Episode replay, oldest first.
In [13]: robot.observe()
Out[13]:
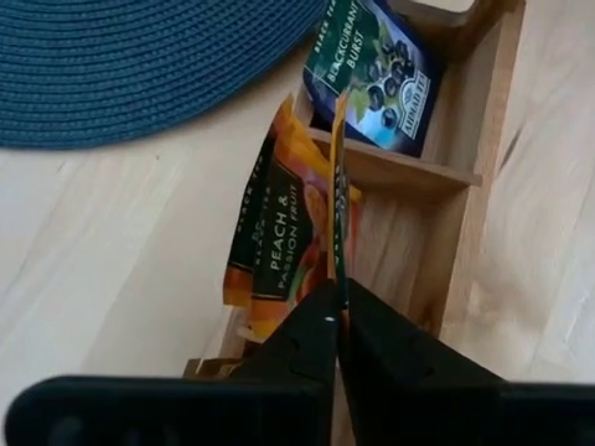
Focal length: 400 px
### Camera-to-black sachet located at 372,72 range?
17.2 cm

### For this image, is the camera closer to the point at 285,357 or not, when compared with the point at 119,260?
Yes

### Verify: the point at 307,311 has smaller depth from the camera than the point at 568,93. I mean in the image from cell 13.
Yes

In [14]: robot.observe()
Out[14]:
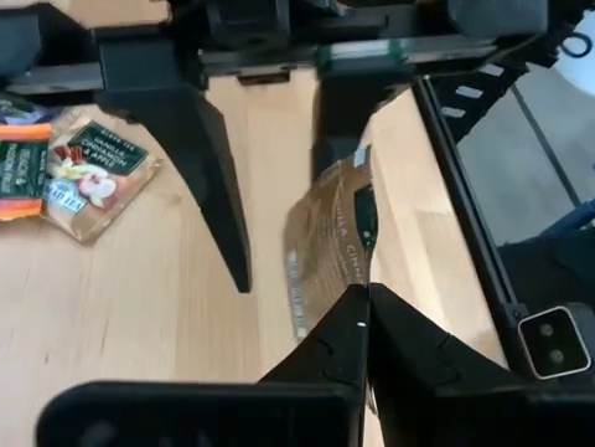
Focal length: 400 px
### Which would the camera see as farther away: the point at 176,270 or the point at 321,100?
The point at 176,270

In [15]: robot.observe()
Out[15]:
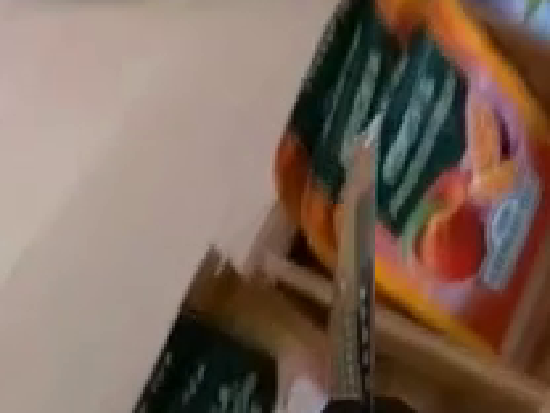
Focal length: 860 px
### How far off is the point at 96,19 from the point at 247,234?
7.9 cm

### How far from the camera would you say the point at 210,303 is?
16.5 cm

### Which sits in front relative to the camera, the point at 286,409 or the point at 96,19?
The point at 286,409

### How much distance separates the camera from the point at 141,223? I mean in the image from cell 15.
24.3 cm

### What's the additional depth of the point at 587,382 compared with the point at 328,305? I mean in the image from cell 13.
10.6 cm

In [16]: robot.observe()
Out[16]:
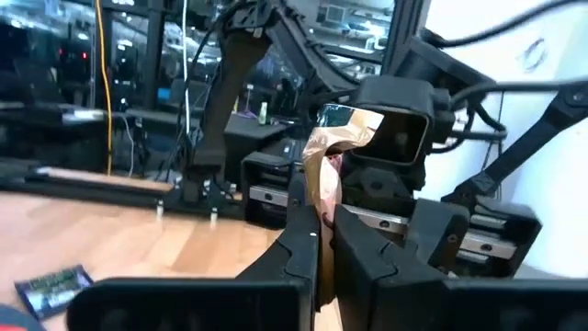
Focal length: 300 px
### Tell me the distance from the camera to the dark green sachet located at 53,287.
35.0 cm

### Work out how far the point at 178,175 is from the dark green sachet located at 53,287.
29.1 cm

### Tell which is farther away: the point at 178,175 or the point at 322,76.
The point at 178,175

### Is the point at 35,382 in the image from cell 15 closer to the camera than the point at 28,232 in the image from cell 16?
Yes

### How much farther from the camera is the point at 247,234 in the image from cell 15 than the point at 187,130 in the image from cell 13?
4.0 cm

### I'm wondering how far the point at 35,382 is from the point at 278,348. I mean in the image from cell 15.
8.5 cm

